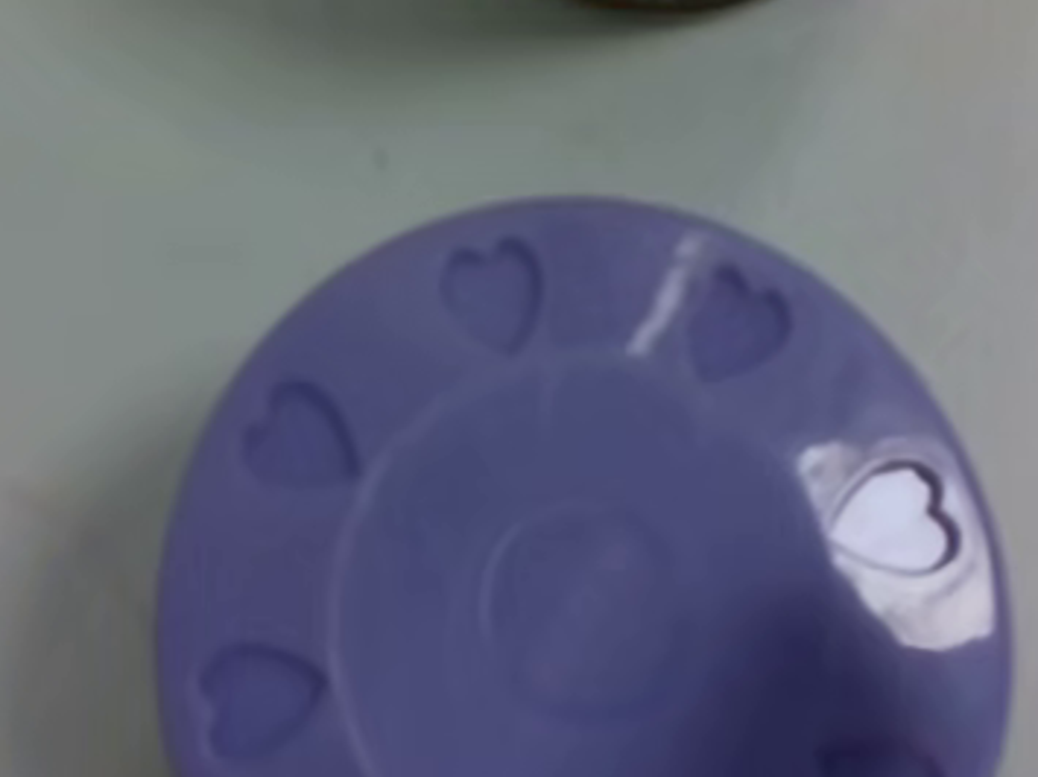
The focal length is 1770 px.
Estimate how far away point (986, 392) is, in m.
0.216
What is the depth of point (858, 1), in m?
0.233
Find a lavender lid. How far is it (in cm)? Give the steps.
Pixel: (586, 541)
Edges: (171, 524), (989, 524)
Size in pixels = 989 - 171 = 818 px
Real size: about 7.3 cm
Distance = focal length * real size / size in pixels = 1770 * 7.3 / 818 = 15.8 cm
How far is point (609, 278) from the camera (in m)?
0.167
